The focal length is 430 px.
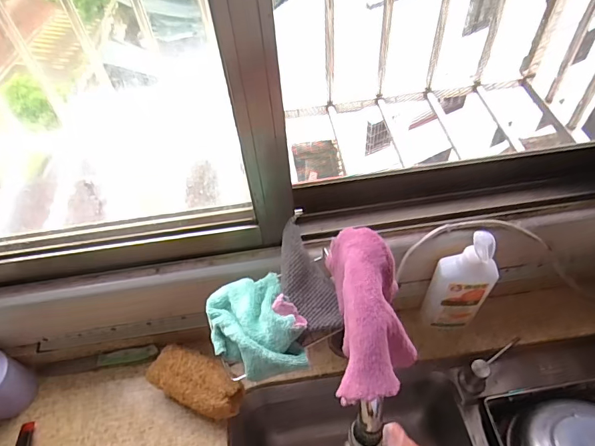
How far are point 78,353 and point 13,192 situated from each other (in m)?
0.46

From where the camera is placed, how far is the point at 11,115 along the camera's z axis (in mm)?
927

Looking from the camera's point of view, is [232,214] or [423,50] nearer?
[232,214]

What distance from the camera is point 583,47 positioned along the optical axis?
78.3 centimetres

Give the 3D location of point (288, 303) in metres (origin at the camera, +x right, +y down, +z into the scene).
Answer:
(-0.011, 0.092, 0.488)

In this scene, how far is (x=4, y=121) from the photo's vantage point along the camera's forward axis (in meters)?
0.92

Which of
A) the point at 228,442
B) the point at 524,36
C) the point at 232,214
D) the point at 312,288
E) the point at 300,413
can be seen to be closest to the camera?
the point at 312,288

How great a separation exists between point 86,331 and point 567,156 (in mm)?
865

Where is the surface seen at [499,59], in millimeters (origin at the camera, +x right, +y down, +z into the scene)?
(465, -376, 981)

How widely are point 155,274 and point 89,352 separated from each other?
229 millimetres

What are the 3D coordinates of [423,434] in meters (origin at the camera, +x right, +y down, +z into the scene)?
(0.232, 0.392, 0.789)

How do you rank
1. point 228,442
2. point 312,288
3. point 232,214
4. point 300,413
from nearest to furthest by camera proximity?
point 312,288 → point 232,214 → point 228,442 → point 300,413

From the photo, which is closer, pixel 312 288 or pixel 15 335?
pixel 312 288

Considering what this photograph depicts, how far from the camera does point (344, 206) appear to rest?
0.93 m

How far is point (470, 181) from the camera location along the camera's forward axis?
2.801 feet

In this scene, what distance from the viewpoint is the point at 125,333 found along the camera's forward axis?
708 mm

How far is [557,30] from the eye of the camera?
839mm

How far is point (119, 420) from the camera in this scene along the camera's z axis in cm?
67.6

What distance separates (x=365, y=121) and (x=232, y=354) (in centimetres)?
57.8

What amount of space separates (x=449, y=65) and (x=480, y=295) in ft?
1.71

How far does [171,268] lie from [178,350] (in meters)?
0.14

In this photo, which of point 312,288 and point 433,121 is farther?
point 433,121

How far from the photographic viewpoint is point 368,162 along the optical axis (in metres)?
0.90
